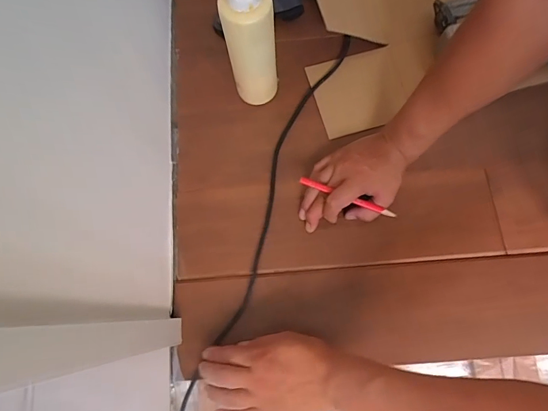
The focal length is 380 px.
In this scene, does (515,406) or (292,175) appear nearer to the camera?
(515,406)

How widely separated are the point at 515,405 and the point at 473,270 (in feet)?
0.769

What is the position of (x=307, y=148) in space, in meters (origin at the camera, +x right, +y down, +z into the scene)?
(0.049, -0.085, 0.560)

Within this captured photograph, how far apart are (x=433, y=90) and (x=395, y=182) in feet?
0.418

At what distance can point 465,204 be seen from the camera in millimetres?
528

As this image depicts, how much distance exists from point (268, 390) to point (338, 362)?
8.4 centimetres

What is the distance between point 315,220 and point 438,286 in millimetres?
182

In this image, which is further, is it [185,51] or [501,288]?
[185,51]

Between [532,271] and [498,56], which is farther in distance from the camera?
[532,271]

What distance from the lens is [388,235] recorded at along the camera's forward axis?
1.712 feet

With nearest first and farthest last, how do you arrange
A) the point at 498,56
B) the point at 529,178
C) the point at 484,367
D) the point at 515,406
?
the point at 515,406, the point at 498,56, the point at 484,367, the point at 529,178

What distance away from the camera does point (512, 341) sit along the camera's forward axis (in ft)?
1.542

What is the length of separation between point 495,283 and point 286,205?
0.293 meters

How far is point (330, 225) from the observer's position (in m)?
0.527

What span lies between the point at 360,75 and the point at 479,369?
1.489ft

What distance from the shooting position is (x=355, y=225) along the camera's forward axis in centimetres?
52.6

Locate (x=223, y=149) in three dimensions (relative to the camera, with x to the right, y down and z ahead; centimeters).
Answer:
(-7.7, -8.4, 56.7)

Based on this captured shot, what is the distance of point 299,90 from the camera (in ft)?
1.904

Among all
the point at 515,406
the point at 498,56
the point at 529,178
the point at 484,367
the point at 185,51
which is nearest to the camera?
the point at 515,406

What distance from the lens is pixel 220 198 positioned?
1.806ft

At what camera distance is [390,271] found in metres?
0.508

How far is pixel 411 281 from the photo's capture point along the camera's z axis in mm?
501

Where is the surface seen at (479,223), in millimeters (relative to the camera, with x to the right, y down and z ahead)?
(281, 24, 515)
